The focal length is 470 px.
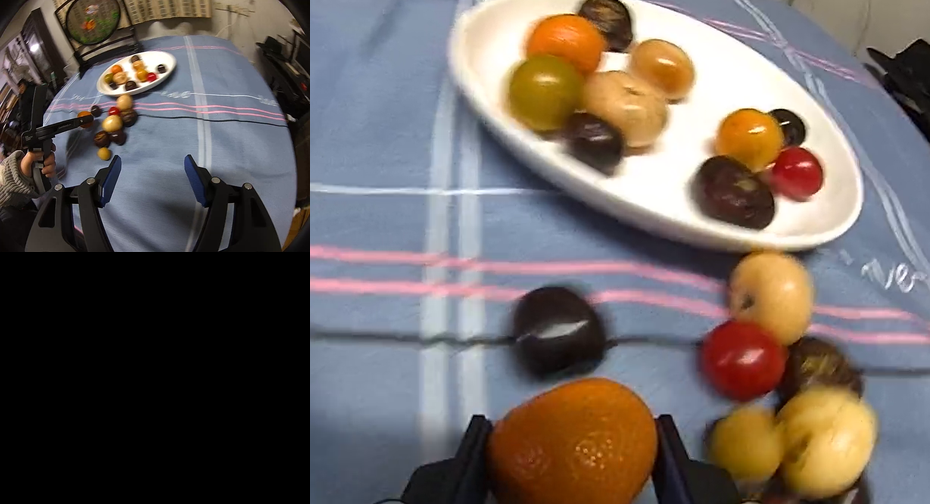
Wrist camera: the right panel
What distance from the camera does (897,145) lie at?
1.317 ft

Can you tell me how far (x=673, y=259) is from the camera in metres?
0.211

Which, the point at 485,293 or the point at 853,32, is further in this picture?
the point at 853,32

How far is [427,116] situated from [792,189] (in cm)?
20.3

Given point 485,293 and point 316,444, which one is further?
point 485,293

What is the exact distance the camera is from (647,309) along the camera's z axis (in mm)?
189

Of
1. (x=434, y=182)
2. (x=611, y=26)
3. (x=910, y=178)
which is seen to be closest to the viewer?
(x=434, y=182)

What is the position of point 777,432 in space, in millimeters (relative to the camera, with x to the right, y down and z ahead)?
(56, 60, 145)

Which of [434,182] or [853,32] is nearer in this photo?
[434,182]

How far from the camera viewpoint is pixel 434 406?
13.6cm

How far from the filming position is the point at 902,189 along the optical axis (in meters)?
0.345

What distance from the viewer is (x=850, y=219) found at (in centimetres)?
22.7

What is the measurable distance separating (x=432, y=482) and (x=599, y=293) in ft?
0.369

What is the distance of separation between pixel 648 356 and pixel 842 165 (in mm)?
199

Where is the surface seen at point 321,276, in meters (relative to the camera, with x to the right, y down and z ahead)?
(-0.110, 0.007, 0.146)

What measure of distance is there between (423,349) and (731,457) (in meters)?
0.112

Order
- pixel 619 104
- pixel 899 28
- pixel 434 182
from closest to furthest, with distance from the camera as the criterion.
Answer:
pixel 434 182
pixel 619 104
pixel 899 28

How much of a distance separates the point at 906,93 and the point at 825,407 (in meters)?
1.196

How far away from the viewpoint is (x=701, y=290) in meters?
0.206

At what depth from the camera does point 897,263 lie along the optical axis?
0.279 m

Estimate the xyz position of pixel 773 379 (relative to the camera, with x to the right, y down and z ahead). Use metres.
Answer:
(0.059, 0.047, 0.165)

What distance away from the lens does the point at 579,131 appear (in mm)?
203

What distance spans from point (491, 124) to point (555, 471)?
0.146 meters
